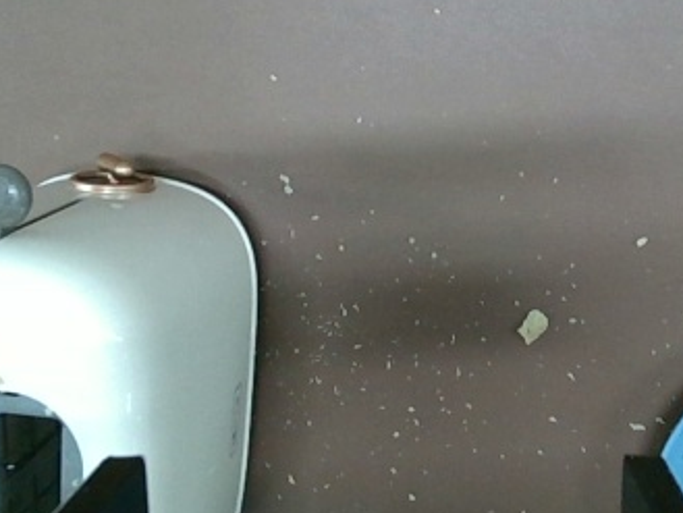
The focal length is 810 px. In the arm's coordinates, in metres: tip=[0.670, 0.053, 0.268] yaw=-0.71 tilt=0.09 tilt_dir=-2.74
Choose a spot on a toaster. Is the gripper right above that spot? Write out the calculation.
Toaster: pixel (77, 347)
Where the gripper would land: (440, 196)
Gap right in the image ~ -0.124 m
Gap up in the image ~ -0.020 m
Image right, in the arm's axes = (cos(yaw), sin(yaw)) = (cos(-0.71), sin(-0.71)) = (0.758, -0.652)
Image up, in the arm's axes = (-sin(yaw), cos(yaw)) = (0.652, 0.758)
Move = gap right * image right + gap up * image up = -0.124 * (0.758, -0.652) + (-0.020) * (0.652, 0.758) = (-0.107, 0.066) m
New position = tip + move = (0.670, 0.053) + (-0.107, 0.066) = (0.563, 0.119) m
Distance to move = sqrt((-0.107)**2 + 0.066**2) = 0.126 m
Lined up (within 0.02 m)? 0.126 >= 0.02, so no
